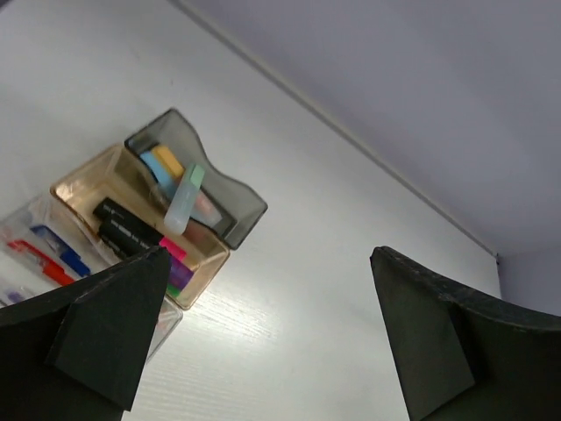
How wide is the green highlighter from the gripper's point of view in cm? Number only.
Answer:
2.3
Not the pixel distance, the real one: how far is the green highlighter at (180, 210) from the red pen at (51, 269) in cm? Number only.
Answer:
12.6
